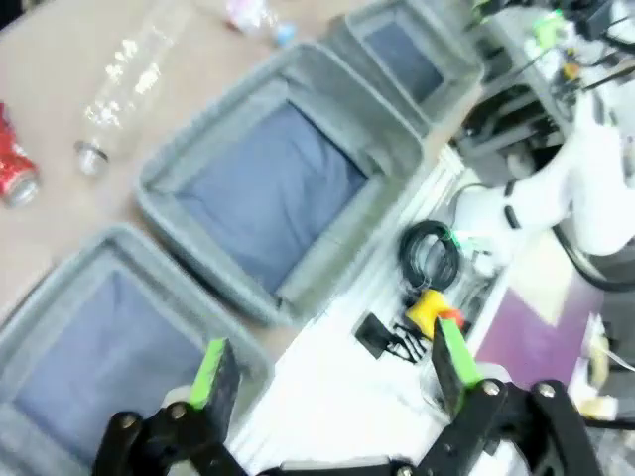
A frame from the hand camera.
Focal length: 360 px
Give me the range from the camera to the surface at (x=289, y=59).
about 394 millimeters

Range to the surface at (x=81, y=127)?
about 338 millimeters

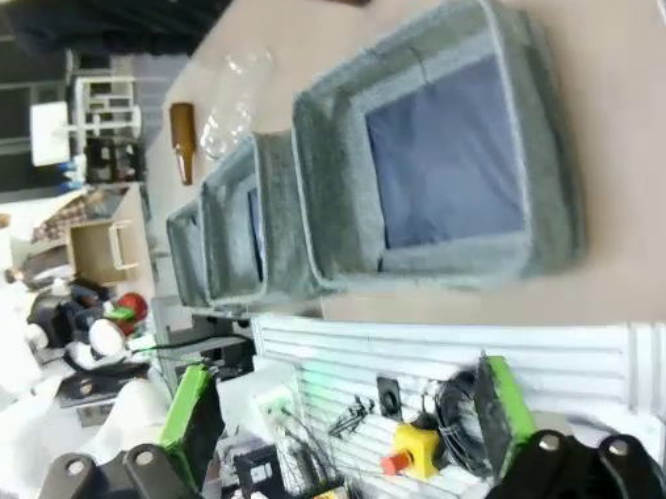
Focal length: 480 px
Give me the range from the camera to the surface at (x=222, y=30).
about 859 millimeters

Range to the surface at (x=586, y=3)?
about 302 millimeters

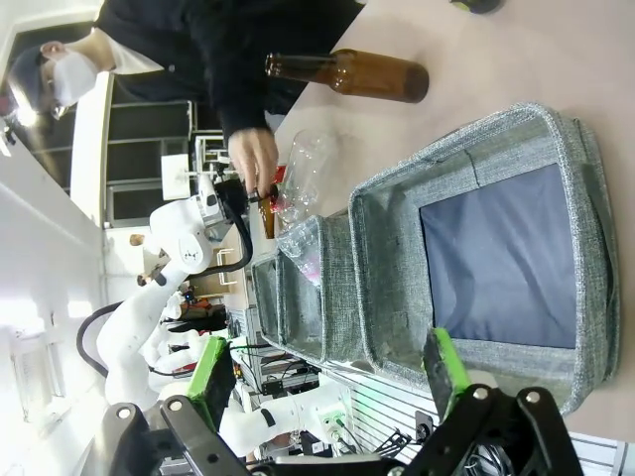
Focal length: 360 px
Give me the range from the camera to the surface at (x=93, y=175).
about 5084 millimeters

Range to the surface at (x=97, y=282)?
about 4712 millimeters

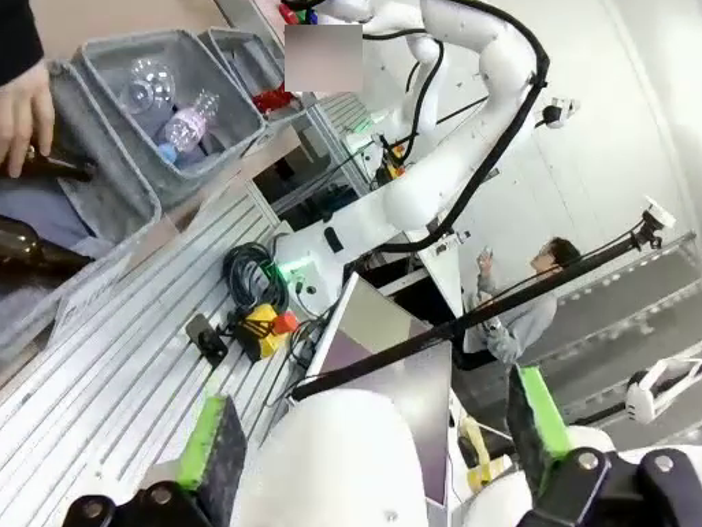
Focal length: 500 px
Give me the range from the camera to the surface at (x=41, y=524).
about 402 millimeters

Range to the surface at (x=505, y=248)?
about 3605 millimeters

